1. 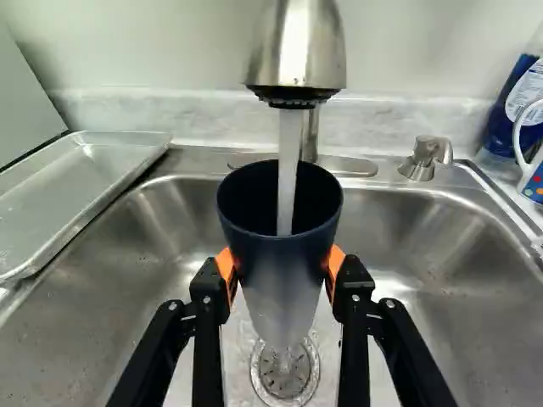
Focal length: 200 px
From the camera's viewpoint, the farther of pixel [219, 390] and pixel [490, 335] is pixel [490, 335].
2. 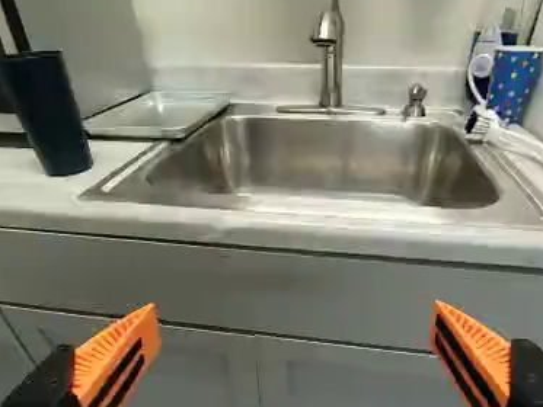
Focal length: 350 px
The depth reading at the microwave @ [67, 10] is 690 millimetres.
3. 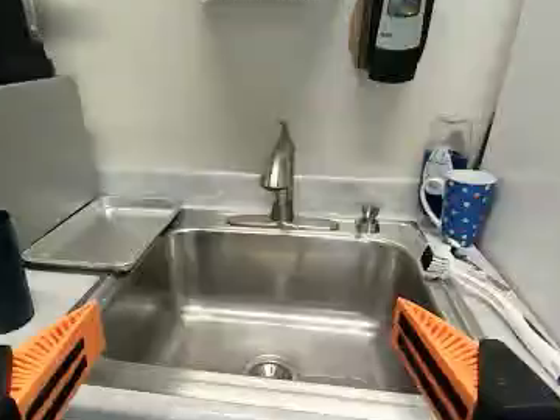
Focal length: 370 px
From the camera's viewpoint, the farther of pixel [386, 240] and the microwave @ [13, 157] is pixel [386, 240].
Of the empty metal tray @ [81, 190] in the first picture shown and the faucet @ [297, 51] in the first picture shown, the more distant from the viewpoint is the empty metal tray.
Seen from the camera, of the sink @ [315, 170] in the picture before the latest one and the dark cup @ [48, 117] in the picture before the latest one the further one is the sink.
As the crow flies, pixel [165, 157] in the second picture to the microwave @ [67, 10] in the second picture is 336 millimetres.
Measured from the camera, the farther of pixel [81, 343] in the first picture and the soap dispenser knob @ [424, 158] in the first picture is the soap dispenser knob @ [424, 158] in the first picture.
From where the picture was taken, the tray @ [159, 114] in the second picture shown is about 890 millimetres away.
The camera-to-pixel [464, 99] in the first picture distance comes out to 347 millimetres.
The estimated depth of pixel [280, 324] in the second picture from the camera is 502 millimetres.
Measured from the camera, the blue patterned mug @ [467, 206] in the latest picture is 764 millimetres away.
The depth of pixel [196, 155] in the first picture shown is 397 millimetres.
